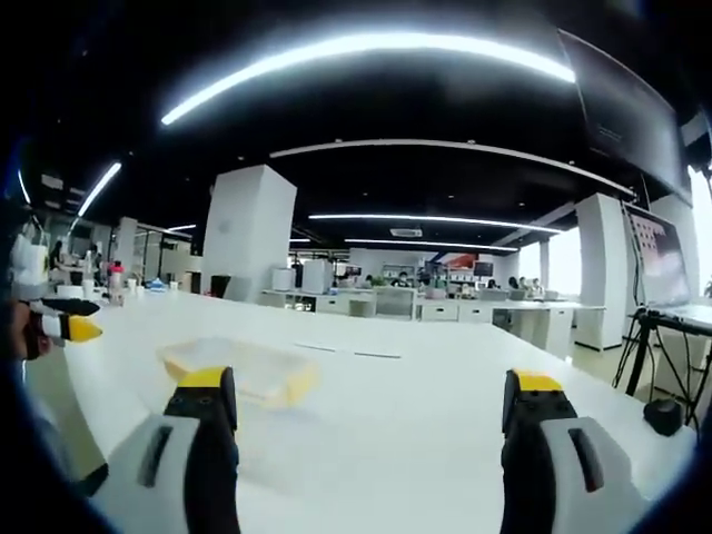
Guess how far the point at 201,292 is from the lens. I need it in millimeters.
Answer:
2957 mm.
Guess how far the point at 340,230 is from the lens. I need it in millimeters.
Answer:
5921 mm.
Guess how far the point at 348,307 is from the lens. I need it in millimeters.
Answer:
2557 mm.
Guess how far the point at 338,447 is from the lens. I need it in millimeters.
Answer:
204 mm.
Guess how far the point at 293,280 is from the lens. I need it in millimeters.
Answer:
2946 mm.
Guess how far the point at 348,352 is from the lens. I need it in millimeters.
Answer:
588 mm.
